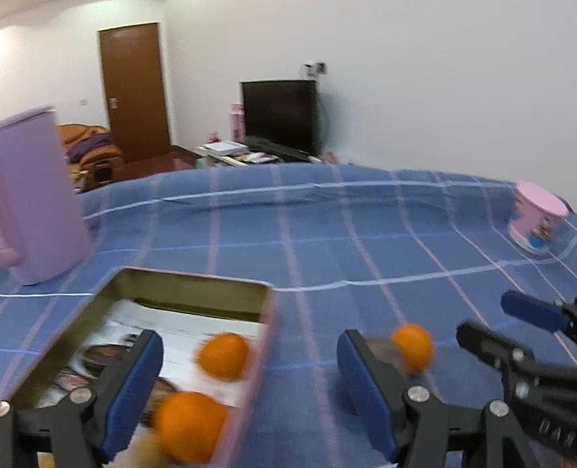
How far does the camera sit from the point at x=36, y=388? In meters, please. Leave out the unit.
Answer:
0.134
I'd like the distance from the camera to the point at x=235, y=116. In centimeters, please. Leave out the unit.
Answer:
225.0
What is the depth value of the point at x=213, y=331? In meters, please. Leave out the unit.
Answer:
0.236
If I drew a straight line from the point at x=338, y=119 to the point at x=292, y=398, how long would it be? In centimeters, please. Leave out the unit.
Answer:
164.2
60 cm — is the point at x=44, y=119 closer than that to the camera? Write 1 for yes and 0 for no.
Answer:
1
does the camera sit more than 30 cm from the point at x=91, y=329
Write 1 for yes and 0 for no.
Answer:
0
